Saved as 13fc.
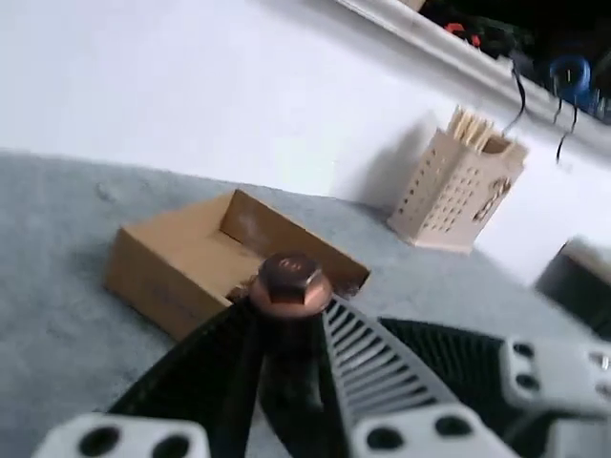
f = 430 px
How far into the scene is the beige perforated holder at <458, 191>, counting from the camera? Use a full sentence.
As far as I can tell, the beige perforated holder at <458, 191> is 59.3 centimeters from the camera.

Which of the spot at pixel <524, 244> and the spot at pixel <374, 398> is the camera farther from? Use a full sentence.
Looking at the spot at pixel <524, 244> and the spot at pixel <374, 398>, the one further back is the spot at pixel <524, 244>.

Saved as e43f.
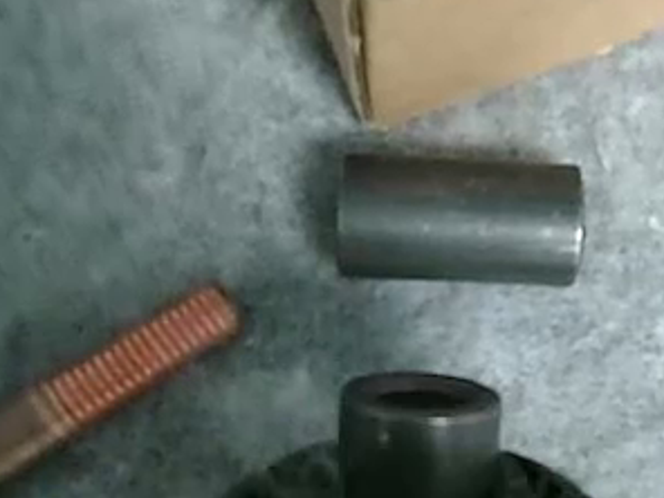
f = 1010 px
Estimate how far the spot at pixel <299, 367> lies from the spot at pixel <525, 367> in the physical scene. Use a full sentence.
Measured point to point, the spot at pixel <525, 367> and the spot at pixel <299, 367> are 3.4 centimeters apart.

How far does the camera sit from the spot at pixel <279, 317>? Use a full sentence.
The camera is separated from the spot at pixel <279, 317> by 15.3 centimeters.

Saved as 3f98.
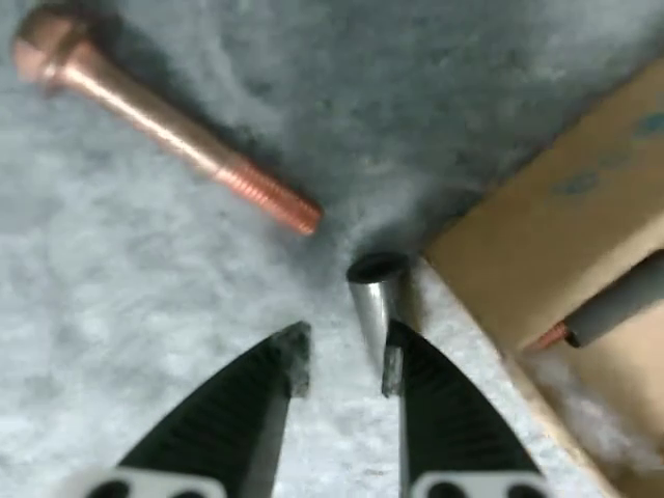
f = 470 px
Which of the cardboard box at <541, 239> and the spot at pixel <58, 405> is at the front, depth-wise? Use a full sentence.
Of the cardboard box at <541, 239> and the spot at pixel <58, 405>, the shallower in depth is the cardboard box at <541, 239>.

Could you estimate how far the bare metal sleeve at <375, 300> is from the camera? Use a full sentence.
The bare metal sleeve at <375, 300> lies at roughly 12.8 centimeters from the camera.

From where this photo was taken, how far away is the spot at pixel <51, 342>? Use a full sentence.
Along the camera's viewing axis, the spot at pixel <51, 342> is 12.5 centimeters out.

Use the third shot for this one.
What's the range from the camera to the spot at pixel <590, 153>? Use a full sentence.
The depth at the spot at pixel <590, 153> is 12.1 centimeters.

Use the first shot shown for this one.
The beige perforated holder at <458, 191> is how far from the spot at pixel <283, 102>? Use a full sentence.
A string stretched from the spot at pixel <283, 102> to the beige perforated holder at <458, 191> would measure 26.8 centimeters.

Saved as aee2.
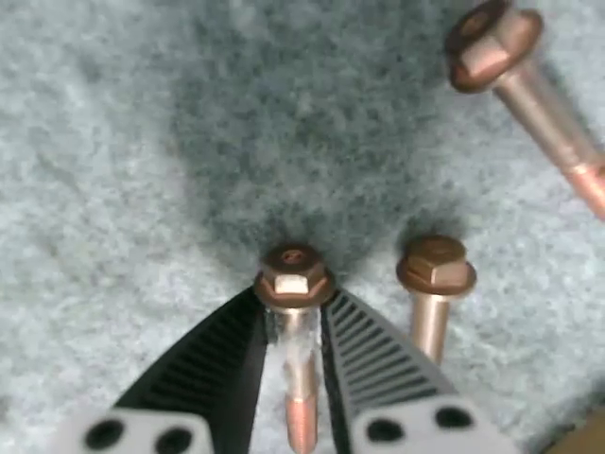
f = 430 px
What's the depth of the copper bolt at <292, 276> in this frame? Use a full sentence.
Looking through the camera, the copper bolt at <292, 276> is about 10.3 centimeters away.

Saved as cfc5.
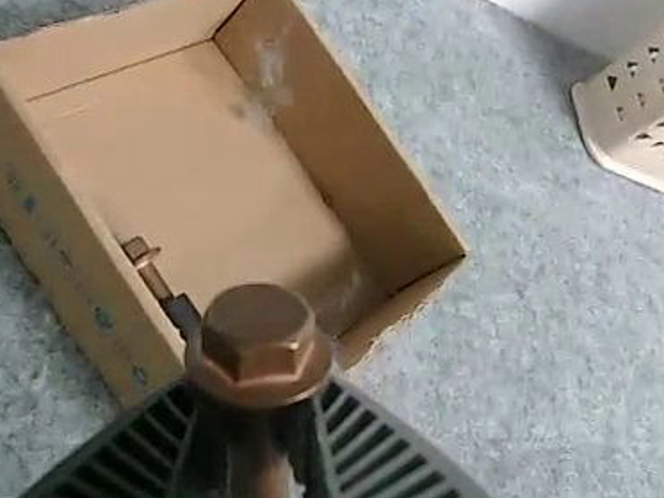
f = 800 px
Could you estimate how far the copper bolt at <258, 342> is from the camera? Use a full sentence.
The copper bolt at <258, 342> lies at roughly 11.0 centimeters from the camera.

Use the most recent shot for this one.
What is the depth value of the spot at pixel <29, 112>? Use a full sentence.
Seen from the camera, the spot at pixel <29, 112> lies at a depth of 24.8 centimeters.

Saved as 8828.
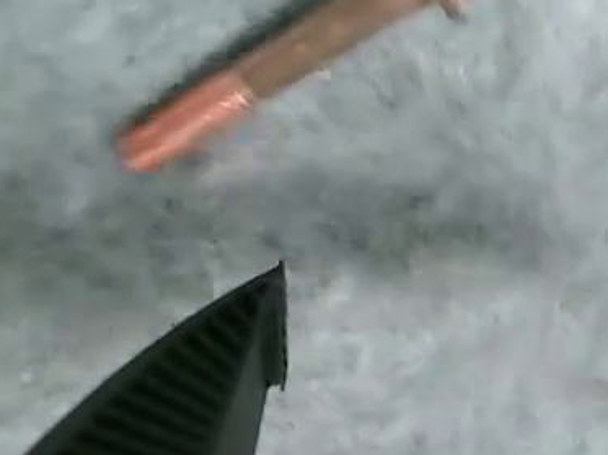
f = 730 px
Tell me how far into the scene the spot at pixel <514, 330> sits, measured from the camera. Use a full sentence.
The spot at pixel <514, 330> lies at roughly 15.9 centimeters from the camera.

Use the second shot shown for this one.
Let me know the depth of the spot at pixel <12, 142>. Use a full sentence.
As far as I can tell, the spot at pixel <12, 142> is 16.0 centimeters from the camera.

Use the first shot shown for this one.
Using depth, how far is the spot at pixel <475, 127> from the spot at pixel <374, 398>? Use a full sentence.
The distance from the spot at pixel <475, 127> to the spot at pixel <374, 398> is 60.4 centimeters.

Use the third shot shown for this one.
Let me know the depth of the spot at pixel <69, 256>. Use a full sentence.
From where the picture was taken, the spot at pixel <69, 256> is about 11.8 centimeters away.

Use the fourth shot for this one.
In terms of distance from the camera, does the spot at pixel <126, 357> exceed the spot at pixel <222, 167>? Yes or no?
yes

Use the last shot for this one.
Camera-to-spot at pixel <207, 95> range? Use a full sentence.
As far as I can tell, the spot at pixel <207, 95> is 14.0 centimeters from the camera.

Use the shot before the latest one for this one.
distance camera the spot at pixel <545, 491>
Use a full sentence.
The spot at pixel <545, 491> appears at a camera distance of 39.5 centimeters.

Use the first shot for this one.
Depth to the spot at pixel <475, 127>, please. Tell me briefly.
The spot at pixel <475, 127> sits 61.4 centimeters from the camera.

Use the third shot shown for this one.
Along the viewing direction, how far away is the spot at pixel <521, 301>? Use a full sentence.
The estimated depth of the spot at pixel <521, 301> from the camera is 9.9 centimeters.

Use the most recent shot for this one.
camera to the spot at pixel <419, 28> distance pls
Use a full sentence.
The distance from the camera to the spot at pixel <419, 28> is 13.4 centimeters.

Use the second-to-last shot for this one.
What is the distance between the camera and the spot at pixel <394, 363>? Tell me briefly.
The depth of the spot at pixel <394, 363> is 37.3 centimeters.

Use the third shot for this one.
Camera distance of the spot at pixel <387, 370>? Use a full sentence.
Looking through the camera, the spot at pixel <387, 370> is about 11.3 centimeters away.

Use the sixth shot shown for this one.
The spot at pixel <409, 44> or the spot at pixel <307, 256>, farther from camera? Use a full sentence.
Of the spot at pixel <409, 44> and the spot at pixel <307, 256>, the camera is farther from the spot at pixel <307, 256>.

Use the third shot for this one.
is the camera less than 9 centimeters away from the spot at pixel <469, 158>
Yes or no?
no

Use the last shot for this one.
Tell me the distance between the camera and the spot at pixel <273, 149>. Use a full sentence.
The distance from the camera to the spot at pixel <273, 149> is 14.6 centimeters.

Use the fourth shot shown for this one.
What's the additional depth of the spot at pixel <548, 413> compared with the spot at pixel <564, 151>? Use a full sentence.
Relative to the camera, the spot at pixel <548, 413> is deeper than the spot at pixel <564, 151> by 5.6 centimeters.

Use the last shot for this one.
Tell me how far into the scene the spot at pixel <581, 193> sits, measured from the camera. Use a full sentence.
The distance from the camera to the spot at pixel <581, 193> is 14.4 centimeters.

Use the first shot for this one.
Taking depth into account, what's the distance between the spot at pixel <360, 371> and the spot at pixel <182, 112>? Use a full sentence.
Between the spot at pixel <360, 371> and the spot at pixel <182, 112>, the distance is 43.6 centimeters.

